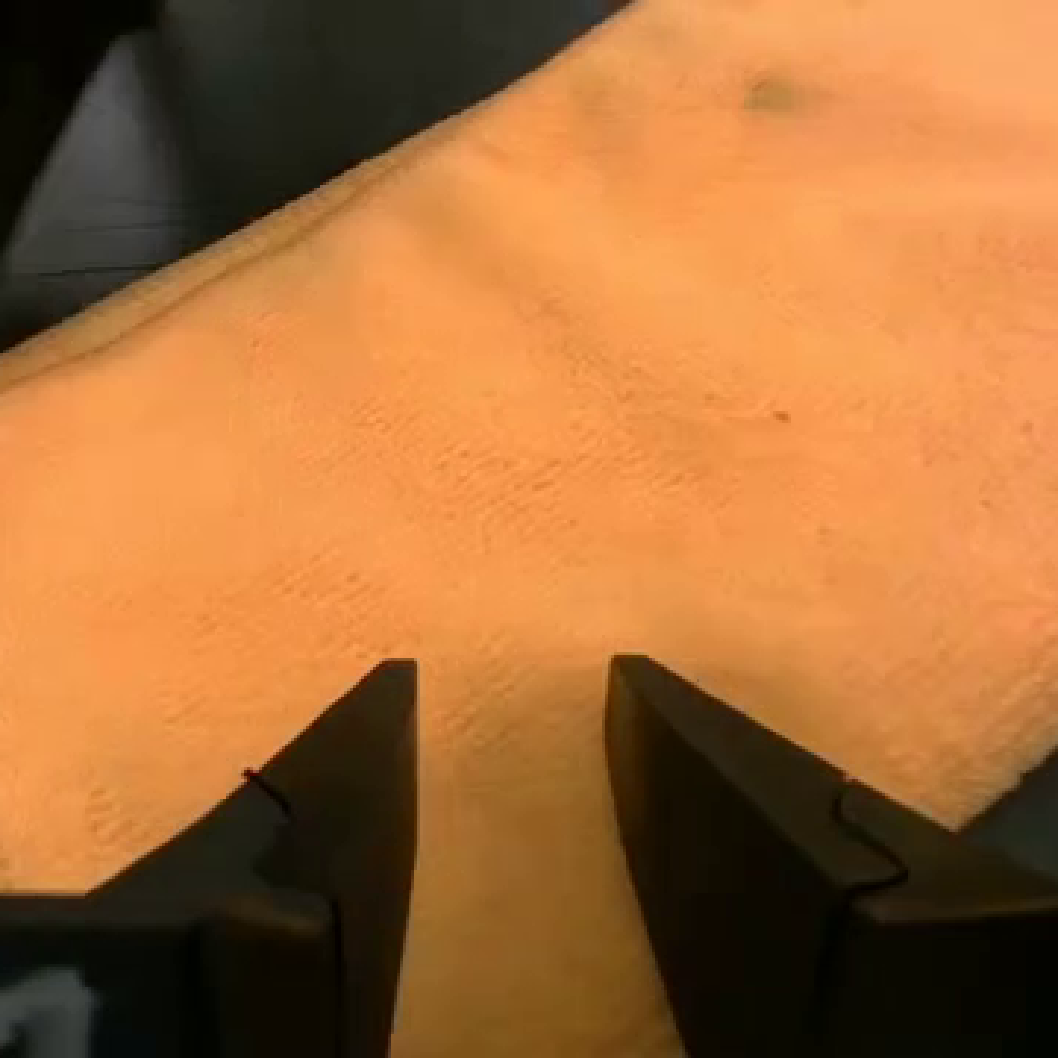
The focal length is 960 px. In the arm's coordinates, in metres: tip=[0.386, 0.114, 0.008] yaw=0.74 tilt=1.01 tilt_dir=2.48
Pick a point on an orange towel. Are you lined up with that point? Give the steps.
Orange towel: pixel (789, 368)
Where the gripper would land, going straight down: (529, 730)
Error right in the image ≈ 0.040 m
Error up in the image ≈ 0.050 m
Image right, in the arm's axes = (cos(yaw), sin(yaw)) = (cos(0.74), sin(0.74)) = (0.738, 0.674)
Image up, in the arm's axes = (-sin(yaw), cos(yaw)) = (-0.674, 0.738)
Move = error right * image right + error up * image up = 0.040 * (0.738, 0.674) + 0.050 * (-0.674, 0.738) = (-0.004, 0.064) m
New position = tip + move = (0.386, 0.114) + (-0.004, 0.064) = (0.382, 0.178) m
Length of the move = sqrt((-0.004)^2 + 0.064^2) = 0.064 m
Lined up (within 0.02 m)? 0.064 >= 0.02, so no
